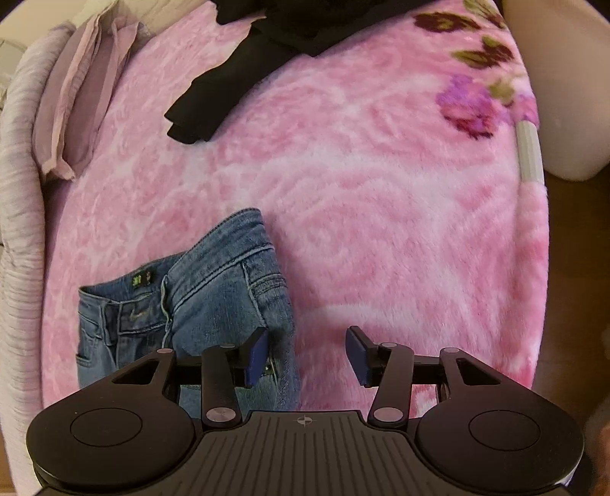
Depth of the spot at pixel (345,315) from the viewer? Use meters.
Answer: 0.171 m
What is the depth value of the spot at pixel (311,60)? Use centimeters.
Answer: 22.4 cm
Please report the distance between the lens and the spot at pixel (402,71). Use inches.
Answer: 7.0 in
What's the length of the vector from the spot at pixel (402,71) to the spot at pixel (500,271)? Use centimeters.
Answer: 16.7 cm
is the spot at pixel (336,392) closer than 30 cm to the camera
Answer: yes
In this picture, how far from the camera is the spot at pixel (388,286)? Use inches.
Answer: 6.4 in
